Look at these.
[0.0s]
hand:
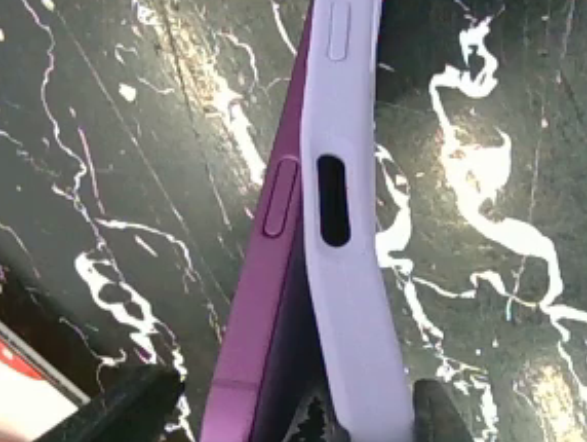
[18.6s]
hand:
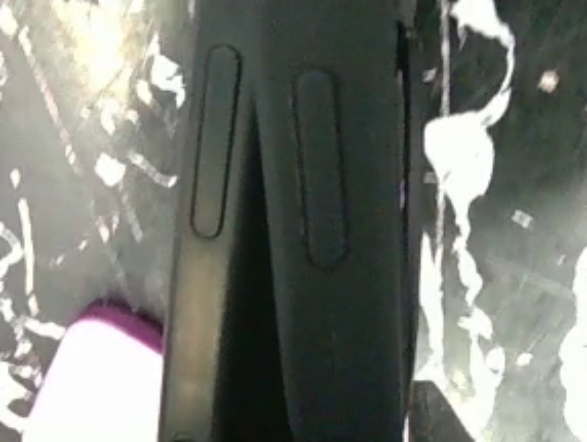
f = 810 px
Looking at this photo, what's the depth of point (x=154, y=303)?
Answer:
0.206 m
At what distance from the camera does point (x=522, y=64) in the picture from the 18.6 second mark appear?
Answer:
0.144 m
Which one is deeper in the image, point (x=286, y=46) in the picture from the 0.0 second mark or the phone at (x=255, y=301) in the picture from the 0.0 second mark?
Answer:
point (x=286, y=46) in the picture from the 0.0 second mark
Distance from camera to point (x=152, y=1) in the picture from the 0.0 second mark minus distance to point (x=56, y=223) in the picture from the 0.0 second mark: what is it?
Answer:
-0.072 m
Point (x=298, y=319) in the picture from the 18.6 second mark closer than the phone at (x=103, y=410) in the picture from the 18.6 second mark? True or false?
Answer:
true
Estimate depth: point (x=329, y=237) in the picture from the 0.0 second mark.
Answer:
0.136 m
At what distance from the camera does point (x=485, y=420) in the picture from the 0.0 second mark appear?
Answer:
0.305 m
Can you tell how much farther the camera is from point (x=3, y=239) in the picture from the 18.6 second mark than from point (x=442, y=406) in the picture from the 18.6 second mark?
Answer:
0.089 m
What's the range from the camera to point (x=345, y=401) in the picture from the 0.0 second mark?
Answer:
0.117 m
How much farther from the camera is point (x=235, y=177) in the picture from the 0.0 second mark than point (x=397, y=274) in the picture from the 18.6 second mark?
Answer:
0.211 m
